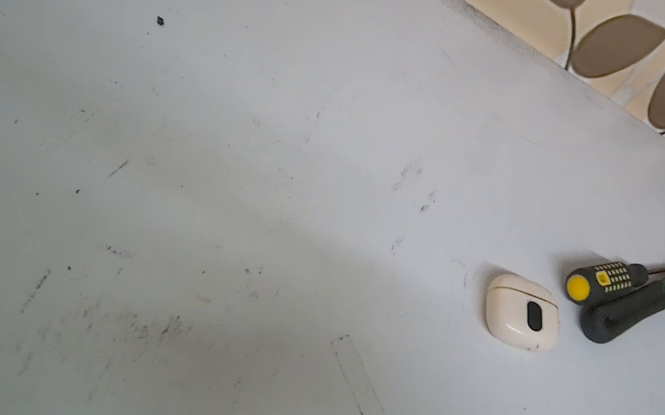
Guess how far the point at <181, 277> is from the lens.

~236 millimetres.

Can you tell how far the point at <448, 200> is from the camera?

~320 millimetres.

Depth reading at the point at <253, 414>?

~212 millimetres.

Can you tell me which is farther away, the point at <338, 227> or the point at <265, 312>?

The point at <338, 227>.

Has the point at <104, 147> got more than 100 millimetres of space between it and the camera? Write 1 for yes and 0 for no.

1

